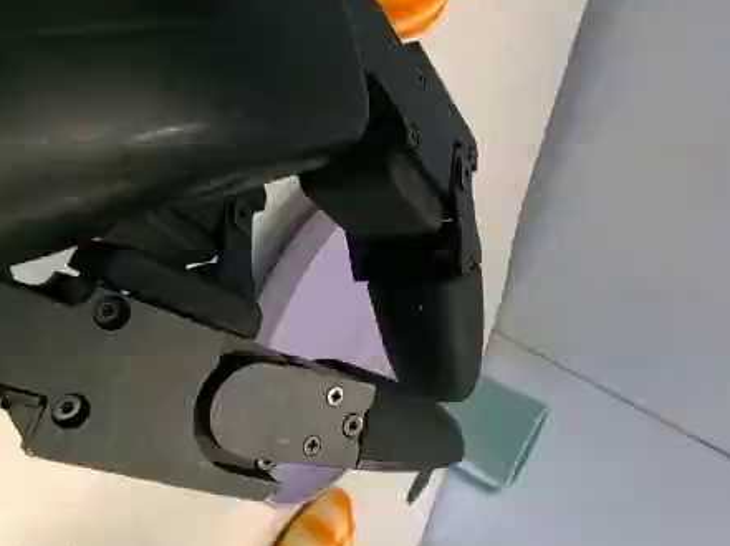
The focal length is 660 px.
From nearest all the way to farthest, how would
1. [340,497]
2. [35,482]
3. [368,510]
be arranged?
[35,482]
[340,497]
[368,510]

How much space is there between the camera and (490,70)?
376mm

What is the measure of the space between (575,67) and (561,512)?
1.360ft

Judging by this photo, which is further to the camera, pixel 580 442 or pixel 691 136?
pixel 580 442

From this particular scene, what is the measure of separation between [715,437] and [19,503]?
1.618 ft

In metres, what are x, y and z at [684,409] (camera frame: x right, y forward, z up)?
(0.258, 0.513, -0.111)

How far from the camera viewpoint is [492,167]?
1.448 ft

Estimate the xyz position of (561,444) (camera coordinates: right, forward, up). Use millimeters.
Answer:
(183, 594, -160)

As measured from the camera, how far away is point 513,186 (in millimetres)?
498

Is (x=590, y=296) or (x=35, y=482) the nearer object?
(x=35, y=482)

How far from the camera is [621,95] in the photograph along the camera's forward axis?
46.0cm

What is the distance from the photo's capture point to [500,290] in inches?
22.70

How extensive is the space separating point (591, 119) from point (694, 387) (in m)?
0.225

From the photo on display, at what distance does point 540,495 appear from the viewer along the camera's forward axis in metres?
0.631

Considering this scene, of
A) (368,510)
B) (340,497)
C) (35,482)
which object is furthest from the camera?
(368,510)

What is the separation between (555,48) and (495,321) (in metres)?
0.247

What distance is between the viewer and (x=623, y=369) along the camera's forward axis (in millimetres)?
533

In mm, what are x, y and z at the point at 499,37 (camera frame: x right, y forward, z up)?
(74, 365, 131)

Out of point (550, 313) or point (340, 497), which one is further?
point (550, 313)

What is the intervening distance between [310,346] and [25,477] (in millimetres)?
147

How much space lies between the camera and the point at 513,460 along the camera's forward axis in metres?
0.455

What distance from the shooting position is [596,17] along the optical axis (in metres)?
0.453

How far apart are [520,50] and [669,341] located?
25.9 centimetres
